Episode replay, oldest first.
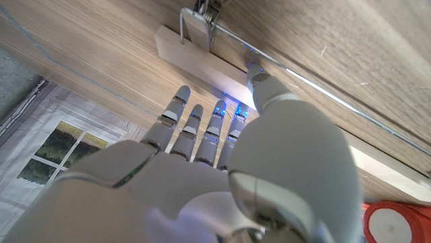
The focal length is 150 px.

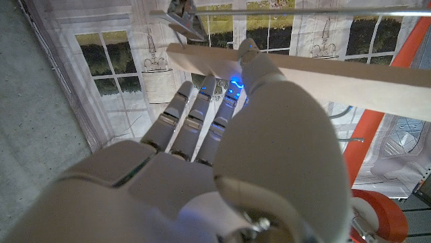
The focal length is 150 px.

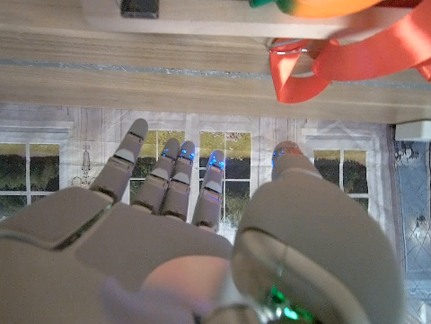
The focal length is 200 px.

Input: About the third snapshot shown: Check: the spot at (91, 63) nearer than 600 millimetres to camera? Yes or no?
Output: Yes
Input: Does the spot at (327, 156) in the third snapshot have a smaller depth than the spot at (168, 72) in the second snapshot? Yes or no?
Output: No
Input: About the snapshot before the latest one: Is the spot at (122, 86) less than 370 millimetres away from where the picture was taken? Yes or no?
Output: No
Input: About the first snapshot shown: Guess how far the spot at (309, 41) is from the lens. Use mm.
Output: 105 millimetres
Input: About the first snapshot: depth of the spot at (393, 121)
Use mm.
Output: 134 millimetres
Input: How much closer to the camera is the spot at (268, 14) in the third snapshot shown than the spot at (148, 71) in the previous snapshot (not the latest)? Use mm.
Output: 343 millimetres
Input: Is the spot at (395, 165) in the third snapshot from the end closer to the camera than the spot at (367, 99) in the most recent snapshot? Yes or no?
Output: Yes
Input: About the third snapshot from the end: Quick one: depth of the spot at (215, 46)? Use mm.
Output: 139 millimetres
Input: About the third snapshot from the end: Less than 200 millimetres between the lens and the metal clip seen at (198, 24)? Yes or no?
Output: Yes
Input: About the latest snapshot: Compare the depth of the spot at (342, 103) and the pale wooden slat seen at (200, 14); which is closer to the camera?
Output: The pale wooden slat seen at (200, 14)
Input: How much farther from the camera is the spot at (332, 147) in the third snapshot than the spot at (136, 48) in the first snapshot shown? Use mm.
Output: 448 millimetres
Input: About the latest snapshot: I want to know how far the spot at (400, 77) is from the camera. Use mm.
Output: 321 millimetres
